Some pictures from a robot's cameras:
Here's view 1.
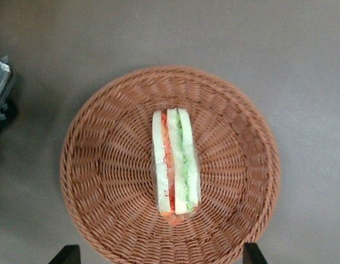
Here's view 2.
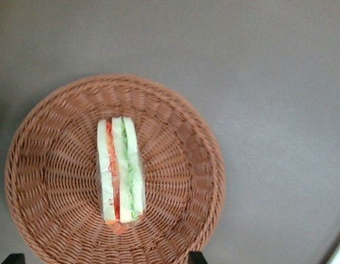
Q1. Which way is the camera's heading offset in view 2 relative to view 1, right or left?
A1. right

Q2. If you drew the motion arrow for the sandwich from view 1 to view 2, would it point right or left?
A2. left

